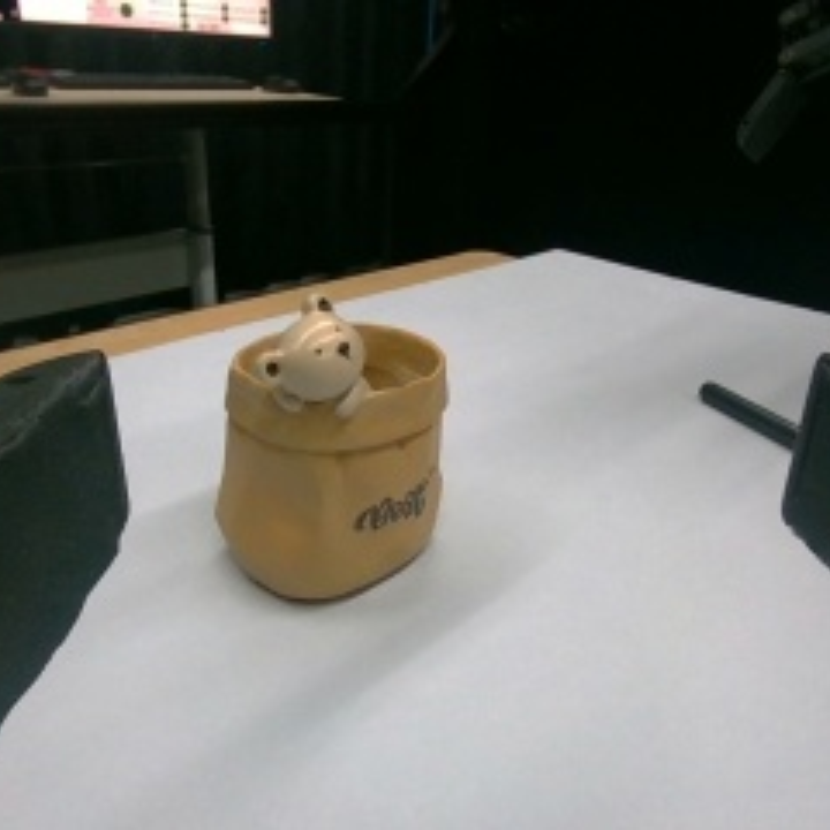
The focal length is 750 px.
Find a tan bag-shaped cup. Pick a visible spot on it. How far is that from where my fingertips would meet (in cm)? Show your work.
Where the fingertips would meet: pixel (471, 428), depth ≈ 11.2 cm
Tan bag-shaped cup: pixel (330, 478), depth ≈ 24.5 cm
Forward = object depth − fingertip depth = 24.5 − 11.2 = 13.3 cm
Right of the fingertips ≈ -3.4 cm
Down from the fingertips ≈ 1.9 cm
Straight-line distance = √(forward² + right² + down²) = √(13.3² + (-3.4)² + 1.9²) = 13.9 cm
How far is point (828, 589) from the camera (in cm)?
28.7
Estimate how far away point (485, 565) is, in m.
0.292
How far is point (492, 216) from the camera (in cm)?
151.9
